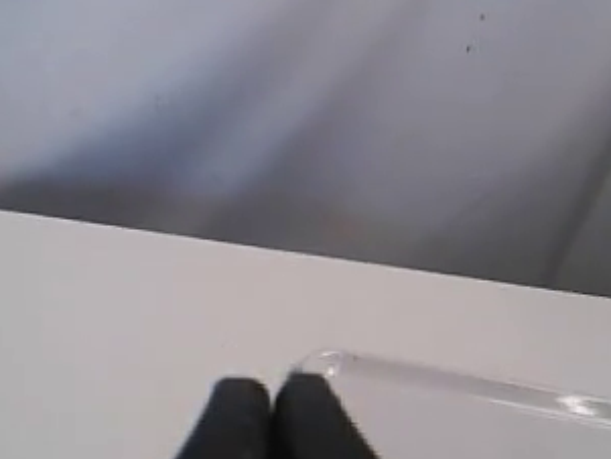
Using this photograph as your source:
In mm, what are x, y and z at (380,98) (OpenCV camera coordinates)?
(72, -126, 962)

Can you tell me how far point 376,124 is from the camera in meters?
0.97

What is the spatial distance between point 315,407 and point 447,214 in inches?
36.96

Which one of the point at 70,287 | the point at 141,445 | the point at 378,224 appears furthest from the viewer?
the point at 378,224

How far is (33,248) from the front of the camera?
73.2 centimetres

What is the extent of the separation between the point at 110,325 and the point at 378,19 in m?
0.42

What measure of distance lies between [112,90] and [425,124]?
30.4 centimetres

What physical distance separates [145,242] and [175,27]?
0.746 feet

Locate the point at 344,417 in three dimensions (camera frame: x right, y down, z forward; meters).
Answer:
(0.004, 0.020, 0.104)

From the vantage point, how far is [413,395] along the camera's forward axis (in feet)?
2.20

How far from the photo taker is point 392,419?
0.64m

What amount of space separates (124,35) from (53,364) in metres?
0.38

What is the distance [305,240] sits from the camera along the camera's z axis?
1.02m

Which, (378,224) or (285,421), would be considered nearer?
(285,421)

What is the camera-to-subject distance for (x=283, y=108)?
3.116 feet

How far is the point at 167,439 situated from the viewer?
0.58 m

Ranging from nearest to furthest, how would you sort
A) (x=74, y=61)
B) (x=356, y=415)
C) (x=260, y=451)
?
(x=260, y=451) → (x=356, y=415) → (x=74, y=61)

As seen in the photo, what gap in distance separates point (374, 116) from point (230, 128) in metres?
0.14

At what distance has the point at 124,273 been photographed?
72.7 cm

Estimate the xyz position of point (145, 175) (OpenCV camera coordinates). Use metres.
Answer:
(-0.155, -0.052, 0.958)

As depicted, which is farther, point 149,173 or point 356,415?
point 149,173

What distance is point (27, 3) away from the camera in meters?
0.87

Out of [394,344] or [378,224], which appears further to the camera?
[378,224]
